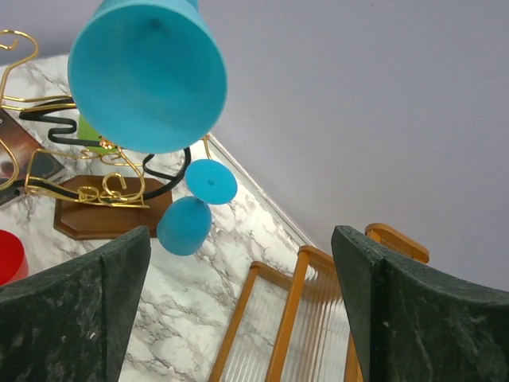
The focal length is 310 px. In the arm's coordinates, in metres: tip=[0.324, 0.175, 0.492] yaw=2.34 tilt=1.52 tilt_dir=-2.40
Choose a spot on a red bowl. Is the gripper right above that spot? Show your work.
Red bowl: pixel (13, 258)
Where the gripper would land: (130, 365)
Offset right in the image ≈ -0.173 m
Offset up in the image ≈ 0.091 m
Image right, in the arm's axes = (cos(yaw), sin(yaw)) = (cos(2.34), sin(2.34)) = (-0.696, 0.718)
Image up, in the arm's axes = (-sin(yaw), cos(yaw)) = (-0.718, -0.696)
Move = offset right × image right + offset up × image up = -0.173 × (-0.696, 0.718) + 0.091 × (-0.718, -0.696) = (0.055, -0.188) m
New position = tip + move = (0.324, 0.175) + (0.055, -0.188) = (0.379, -0.013) m
Length of the move = √(0.055² + (-0.188)²) = 0.196 m
Lined up (within 0.02 m)? 0.196 ≥ 0.02, so no
